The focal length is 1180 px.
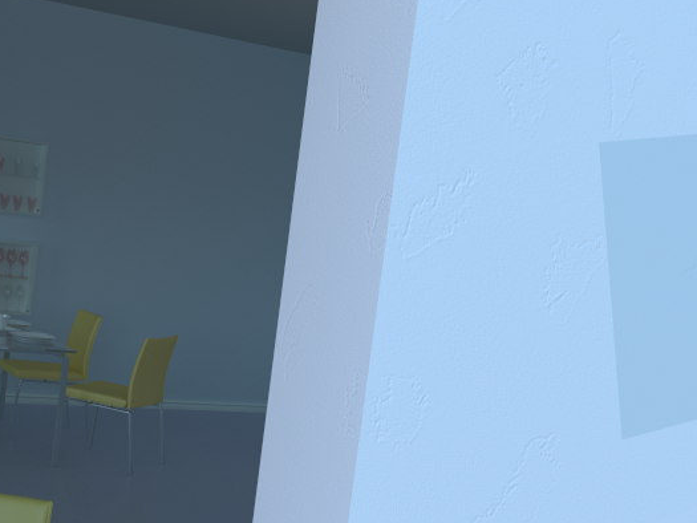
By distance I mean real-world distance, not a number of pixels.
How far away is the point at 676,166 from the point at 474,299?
29 centimetres

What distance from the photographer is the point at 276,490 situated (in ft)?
4.08

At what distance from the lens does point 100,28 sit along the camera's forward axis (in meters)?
7.44

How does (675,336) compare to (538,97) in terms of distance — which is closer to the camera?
(538,97)

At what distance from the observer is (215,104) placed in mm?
7867

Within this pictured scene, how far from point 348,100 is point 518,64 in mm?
171

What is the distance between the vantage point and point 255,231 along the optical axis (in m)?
8.09

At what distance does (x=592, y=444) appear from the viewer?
1255 millimetres

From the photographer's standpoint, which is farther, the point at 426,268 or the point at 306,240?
the point at 306,240

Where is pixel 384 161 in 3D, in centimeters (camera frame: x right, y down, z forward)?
(3, -9, 112)

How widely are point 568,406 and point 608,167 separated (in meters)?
0.25

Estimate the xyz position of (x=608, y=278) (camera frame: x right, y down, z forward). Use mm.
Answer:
(273, 18, 1243)

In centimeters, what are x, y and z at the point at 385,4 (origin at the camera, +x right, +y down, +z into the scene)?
(4, -25, 115)

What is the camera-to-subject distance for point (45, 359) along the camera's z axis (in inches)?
293

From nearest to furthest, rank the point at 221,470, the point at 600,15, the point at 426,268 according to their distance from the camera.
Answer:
the point at 426,268 < the point at 600,15 < the point at 221,470

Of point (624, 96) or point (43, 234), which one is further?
point (43, 234)

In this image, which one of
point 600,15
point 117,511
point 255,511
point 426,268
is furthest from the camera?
point 117,511

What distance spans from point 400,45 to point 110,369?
6.80 meters

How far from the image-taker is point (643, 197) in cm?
126

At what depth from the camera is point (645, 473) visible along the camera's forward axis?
4.26 ft

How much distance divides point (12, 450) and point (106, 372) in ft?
5.37

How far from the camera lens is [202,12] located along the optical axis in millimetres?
6975

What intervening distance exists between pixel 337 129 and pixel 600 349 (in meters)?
0.36
